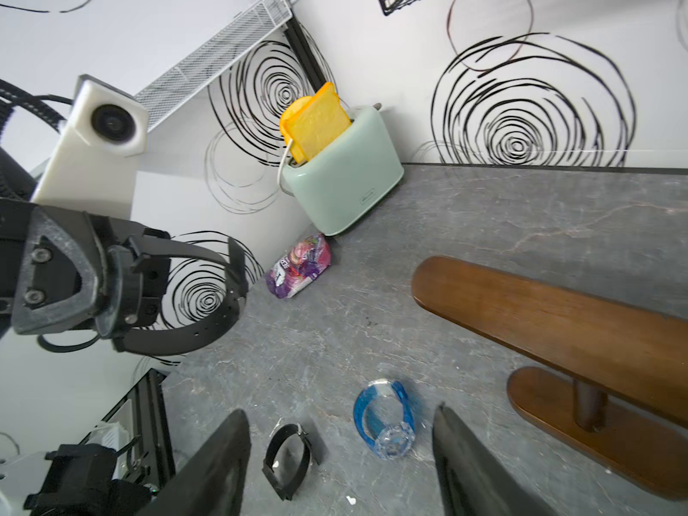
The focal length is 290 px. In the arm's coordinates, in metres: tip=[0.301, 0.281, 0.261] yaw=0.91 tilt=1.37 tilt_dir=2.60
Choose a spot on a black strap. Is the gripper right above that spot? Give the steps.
Black strap: pixel (288, 431)
Where the gripper would land: below the picture
Error right in the picture ≈ -0.213 m
Error up in the picture ≈ 0.113 m
Picture right, in the arm's axes = (cos(yaw), sin(yaw)) = (cos(0.91), sin(0.91)) = (0.614, 0.790)
Picture up, in the arm's axes = (-sin(yaw), cos(yaw)) = (-0.790, 0.614)
Move = error right × picture right + error up × picture up = -0.213 × (0.614, 0.790) + 0.113 × (-0.790, 0.614) = (-0.220, -0.099) m
New position = tip + move = (0.301, 0.281) + (-0.220, -0.099) = (0.081, 0.182) m
Length of the move = √((-0.220)² + (-0.099)²) = 0.241 m
Lined up (within 0.02 m)? 0.241 ≥ 0.02, so no
